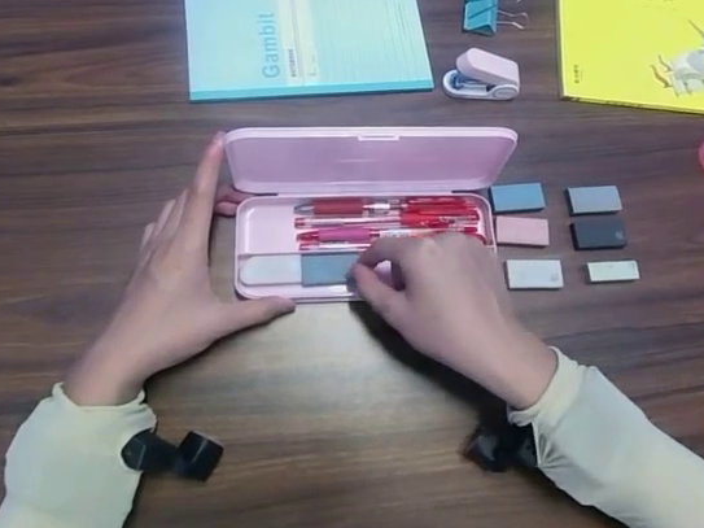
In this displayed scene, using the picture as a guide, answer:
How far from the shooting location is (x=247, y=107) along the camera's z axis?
20.74 inches

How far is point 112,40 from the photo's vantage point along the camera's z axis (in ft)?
1.787

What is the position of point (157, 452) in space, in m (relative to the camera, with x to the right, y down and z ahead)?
(-0.117, 0.126, 0.407)

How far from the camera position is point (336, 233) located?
19.33 inches

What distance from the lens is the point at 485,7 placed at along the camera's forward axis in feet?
1.787

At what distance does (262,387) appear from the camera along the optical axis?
473 millimetres

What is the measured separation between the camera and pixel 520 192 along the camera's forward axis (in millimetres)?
511

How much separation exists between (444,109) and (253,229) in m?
0.202

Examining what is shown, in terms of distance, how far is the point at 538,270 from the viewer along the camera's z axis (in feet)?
1.619

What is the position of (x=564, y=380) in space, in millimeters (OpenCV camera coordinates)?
(131, 79, 388)

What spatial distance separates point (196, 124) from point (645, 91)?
0.402 metres

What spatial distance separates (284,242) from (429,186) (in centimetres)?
12.6

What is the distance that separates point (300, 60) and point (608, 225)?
1.011 feet

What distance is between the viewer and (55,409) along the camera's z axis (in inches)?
15.63

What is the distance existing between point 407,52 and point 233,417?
0.363m

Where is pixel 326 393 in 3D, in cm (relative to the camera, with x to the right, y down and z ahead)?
(-1.8, 10.4, 47.6)

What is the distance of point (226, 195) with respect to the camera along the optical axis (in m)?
0.479
